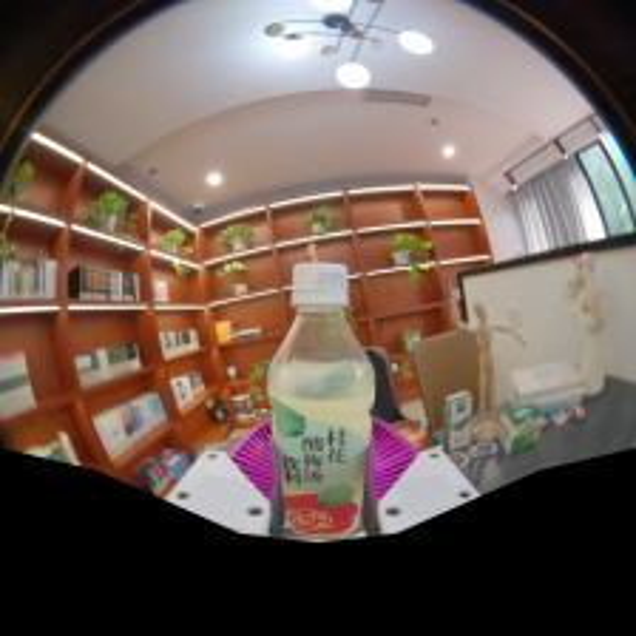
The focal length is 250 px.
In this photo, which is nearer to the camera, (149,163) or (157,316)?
(149,163)

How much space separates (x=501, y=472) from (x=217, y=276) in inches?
110.32

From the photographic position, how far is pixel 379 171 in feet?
7.281

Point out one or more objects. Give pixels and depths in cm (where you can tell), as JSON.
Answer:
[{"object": "wooden chair", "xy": [447, 370], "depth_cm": 100.3}, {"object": "plastic drink bottle", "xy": [322, 398], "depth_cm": 9.4}, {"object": "ceiling light", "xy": [353, 75]}, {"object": "window", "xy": [591, 194]}]

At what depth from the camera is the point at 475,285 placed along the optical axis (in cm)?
115.0

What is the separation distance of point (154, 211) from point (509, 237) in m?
3.764

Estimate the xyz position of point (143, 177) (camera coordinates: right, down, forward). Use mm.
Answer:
(-1435, -1133, 1364)

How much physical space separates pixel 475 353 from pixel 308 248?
188.4cm

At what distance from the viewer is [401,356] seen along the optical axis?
2.418m

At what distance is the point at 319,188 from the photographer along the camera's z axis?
2333 mm

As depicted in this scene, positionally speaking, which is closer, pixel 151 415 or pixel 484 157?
pixel 151 415

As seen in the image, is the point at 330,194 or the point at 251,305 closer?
the point at 330,194

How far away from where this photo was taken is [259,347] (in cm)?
258.8

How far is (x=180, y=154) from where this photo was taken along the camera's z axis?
51.98 inches

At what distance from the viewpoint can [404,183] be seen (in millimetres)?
2330

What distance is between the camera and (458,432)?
0.428 meters

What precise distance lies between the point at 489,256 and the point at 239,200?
279.3 centimetres

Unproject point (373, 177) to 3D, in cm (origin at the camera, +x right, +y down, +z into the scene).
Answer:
(57.3, -148.5, 230.8)
